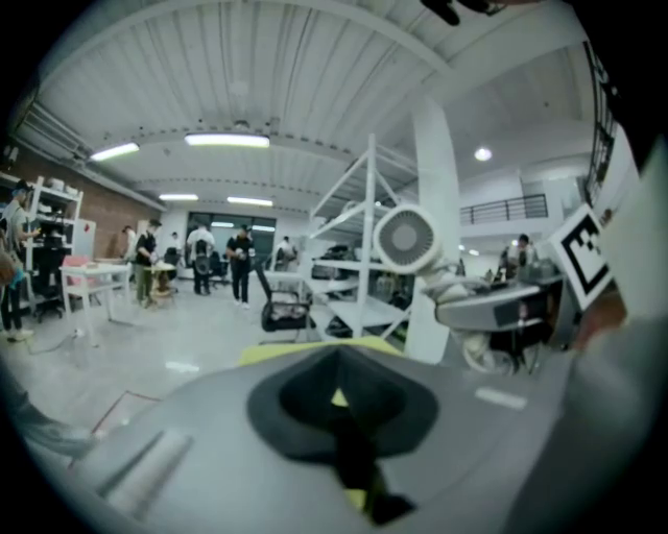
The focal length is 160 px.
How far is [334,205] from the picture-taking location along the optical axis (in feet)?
7.188

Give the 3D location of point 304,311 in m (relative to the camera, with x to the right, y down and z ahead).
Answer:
(-0.321, 0.441, 1.537)

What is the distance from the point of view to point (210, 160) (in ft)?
7.610

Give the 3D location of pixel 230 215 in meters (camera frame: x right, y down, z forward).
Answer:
(-3.846, -1.910, 4.927)

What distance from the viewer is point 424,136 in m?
0.998

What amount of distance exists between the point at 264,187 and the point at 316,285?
10.452ft

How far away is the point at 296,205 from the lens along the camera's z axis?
17.010 ft

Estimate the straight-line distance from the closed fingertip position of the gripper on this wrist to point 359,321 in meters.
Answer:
0.945

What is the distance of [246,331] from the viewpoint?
2026mm

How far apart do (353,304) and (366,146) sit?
242.6 cm

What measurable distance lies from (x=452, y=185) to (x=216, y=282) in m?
6.115

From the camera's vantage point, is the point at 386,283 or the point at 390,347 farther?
the point at 386,283

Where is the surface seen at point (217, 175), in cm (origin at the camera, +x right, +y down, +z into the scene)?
(-286.9, -223.8, 295.2)

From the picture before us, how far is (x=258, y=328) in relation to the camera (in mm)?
2189

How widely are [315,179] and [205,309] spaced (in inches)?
143.49

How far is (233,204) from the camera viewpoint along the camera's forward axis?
4.903 metres

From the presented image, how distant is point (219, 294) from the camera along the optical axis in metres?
3.520

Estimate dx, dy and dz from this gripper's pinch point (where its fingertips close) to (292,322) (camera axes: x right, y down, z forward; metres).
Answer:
(-0.407, 0.455, 1.266)

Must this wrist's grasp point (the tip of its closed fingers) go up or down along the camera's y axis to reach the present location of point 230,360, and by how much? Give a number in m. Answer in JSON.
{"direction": "down", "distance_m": 0.930}

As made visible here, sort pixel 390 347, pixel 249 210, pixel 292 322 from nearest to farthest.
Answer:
pixel 390 347 → pixel 292 322 → pixel 249 210

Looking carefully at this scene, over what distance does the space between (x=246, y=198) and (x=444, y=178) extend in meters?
4.859

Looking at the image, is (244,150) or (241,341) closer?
(241,341)

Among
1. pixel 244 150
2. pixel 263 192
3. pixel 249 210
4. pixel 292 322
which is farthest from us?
pixel 249 210

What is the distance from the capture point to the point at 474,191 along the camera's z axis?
440.9 cm

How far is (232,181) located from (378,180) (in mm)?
3937

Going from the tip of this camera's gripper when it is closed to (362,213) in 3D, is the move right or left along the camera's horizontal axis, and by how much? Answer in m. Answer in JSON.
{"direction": "right", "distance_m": 0.210}
